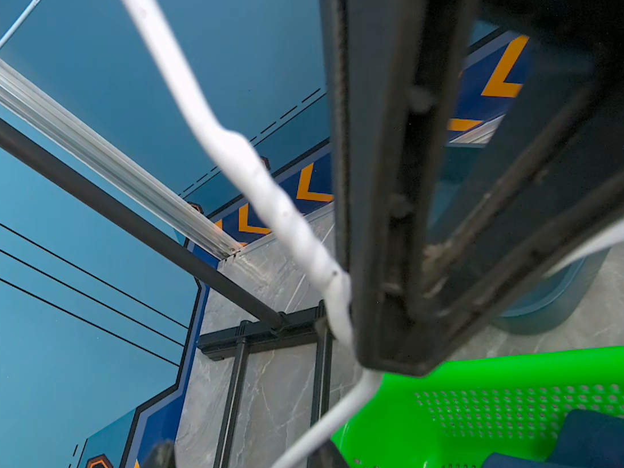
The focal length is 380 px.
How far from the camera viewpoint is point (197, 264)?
45.1cm

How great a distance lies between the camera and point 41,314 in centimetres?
52.2

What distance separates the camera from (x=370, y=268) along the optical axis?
66mm

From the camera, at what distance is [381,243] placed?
0.208 ft

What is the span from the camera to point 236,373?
1.841 feet

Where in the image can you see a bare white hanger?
(244, 162)

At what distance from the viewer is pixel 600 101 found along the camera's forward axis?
0.236 ft

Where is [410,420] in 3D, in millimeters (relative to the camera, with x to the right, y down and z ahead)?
(84, 158, 361)

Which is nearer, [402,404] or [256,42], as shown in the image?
[402,404]

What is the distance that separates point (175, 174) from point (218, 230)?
16.3 cm

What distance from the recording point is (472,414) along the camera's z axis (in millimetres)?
337

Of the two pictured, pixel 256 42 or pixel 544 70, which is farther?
pixel 256 42

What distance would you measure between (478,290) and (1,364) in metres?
0.617

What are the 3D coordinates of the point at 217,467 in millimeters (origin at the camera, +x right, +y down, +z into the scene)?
(-128, 292, 490)

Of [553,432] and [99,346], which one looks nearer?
[553,432]

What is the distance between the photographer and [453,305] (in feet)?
0.237

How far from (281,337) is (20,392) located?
1.227 ft

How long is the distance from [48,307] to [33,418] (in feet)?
0.494
